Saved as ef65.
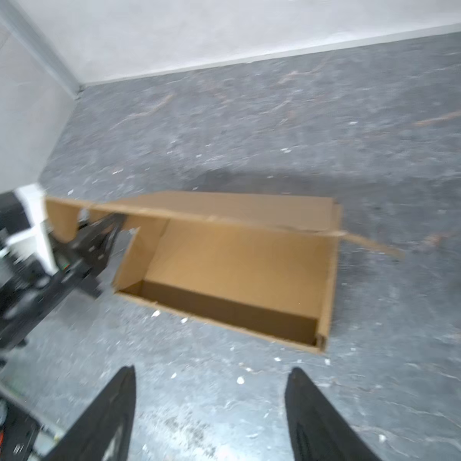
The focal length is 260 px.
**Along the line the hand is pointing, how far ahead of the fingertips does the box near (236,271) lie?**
Around 0.258m forward.

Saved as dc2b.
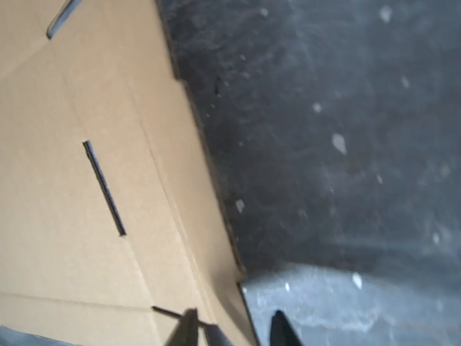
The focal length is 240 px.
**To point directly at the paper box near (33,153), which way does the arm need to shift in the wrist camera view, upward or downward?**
Nudge it up.

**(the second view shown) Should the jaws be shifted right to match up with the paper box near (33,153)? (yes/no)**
No.

